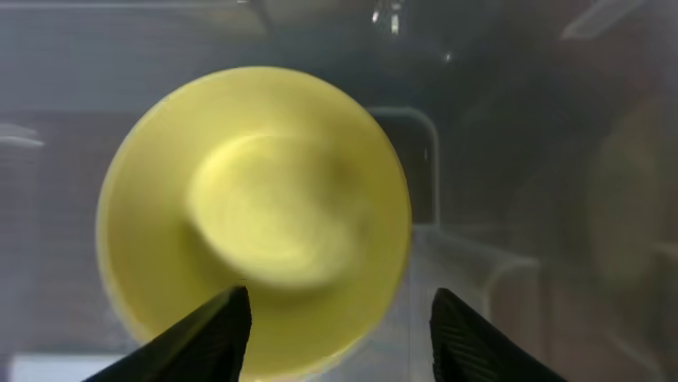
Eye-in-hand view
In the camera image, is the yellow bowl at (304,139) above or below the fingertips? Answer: The yellow bowl at (304,139) appears above the fingertips in the camera image.
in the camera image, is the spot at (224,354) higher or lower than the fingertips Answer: In the camera image, the spot at (224,354) appears lower than the fingertips.
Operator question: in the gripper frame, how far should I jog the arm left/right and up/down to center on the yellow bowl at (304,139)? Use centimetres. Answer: Shift 1.6 centimetres left and 2.3 centimetres up.
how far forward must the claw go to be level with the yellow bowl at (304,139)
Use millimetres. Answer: 94 millimetres along the approach axis.
